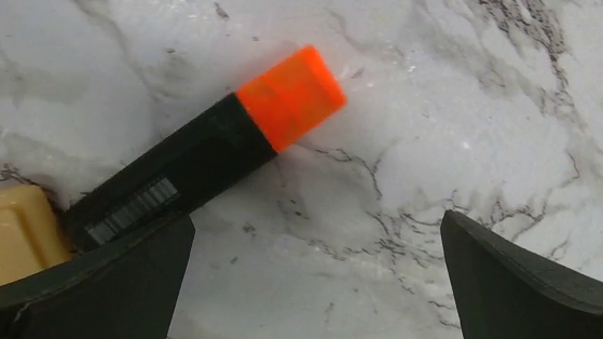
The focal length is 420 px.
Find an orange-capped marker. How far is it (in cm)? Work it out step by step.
Position in the image: (242, 132)
Edge pixels: (75, 243), (330, 73)
Size in pixels = sqrt((330 - 75)**2 + (243 - 73)**2) = 306 px
Physical size ~ 10.4 cm
Distance = focal length * physical size / size in pixels = 420 * 10.4 / 306 = 14.3 cm
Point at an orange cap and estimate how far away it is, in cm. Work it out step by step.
Position in the image: (297, 94)
Edge pixels: (256, 123), (330, 71)
Size in pixels = sqrt((330 - 256)**2 + (123 - 71)**2) = 90 px
Physical size ~ 3.2 cm
Distance = focal length * physical size / size in pixels = 420 * 3.2 / 90 = 14.9 cm
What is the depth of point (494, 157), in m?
0.195
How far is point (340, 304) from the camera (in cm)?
19.0
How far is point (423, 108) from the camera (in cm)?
18.0
